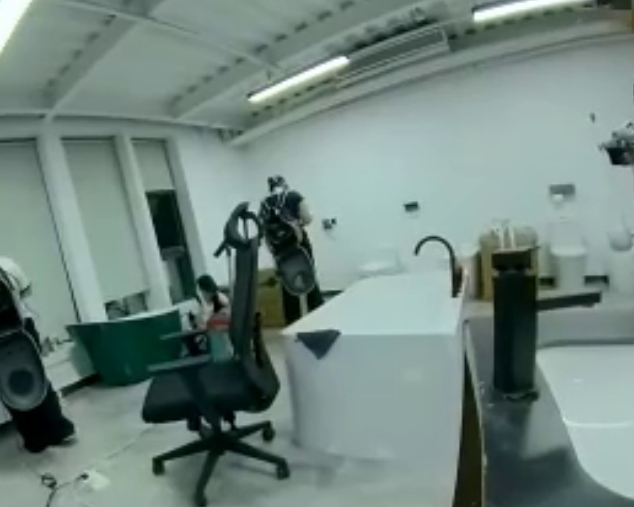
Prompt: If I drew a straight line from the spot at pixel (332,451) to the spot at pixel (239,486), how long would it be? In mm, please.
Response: 463 millimeters.

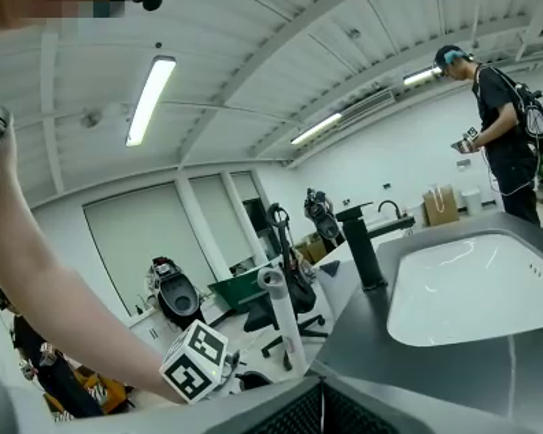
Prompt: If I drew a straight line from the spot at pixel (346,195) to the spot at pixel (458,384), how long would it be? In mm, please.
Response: 5054 millimeters.

